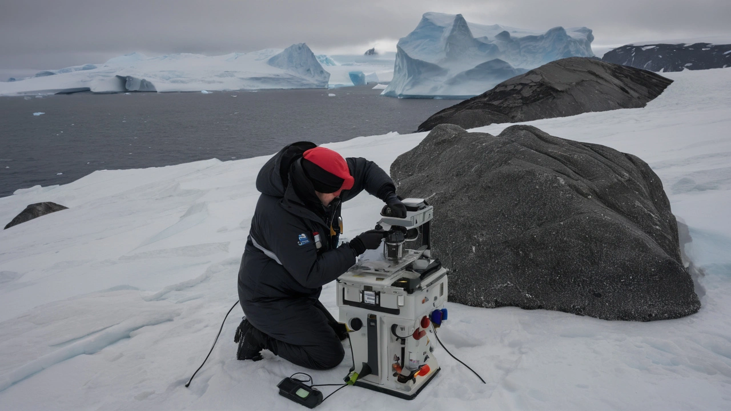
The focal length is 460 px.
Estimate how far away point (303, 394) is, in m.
2.420
